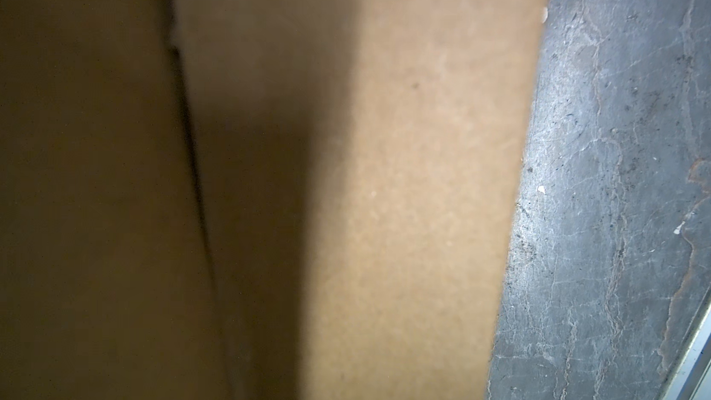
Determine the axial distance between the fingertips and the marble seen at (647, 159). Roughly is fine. Roughly 11 cm.
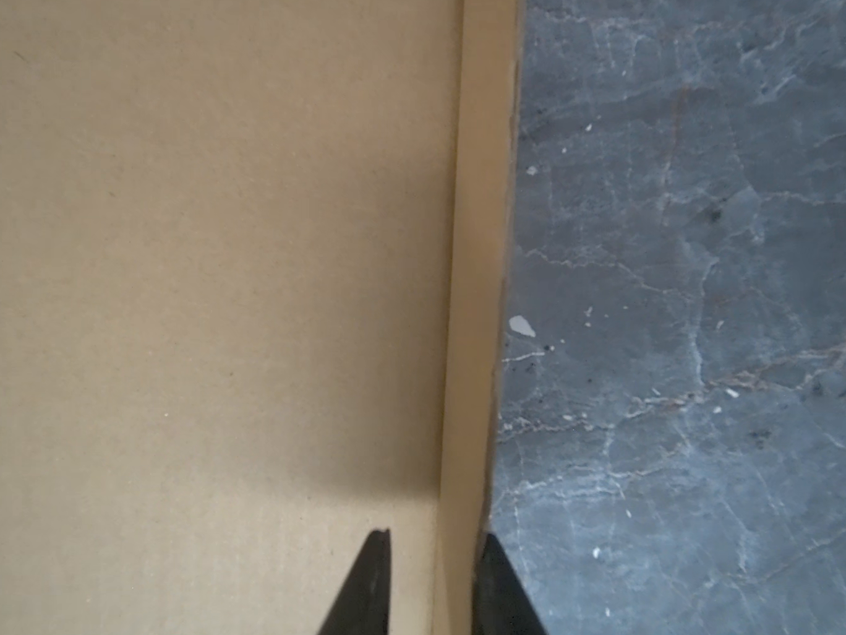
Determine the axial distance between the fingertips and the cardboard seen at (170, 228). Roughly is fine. Roughly 5 cm.
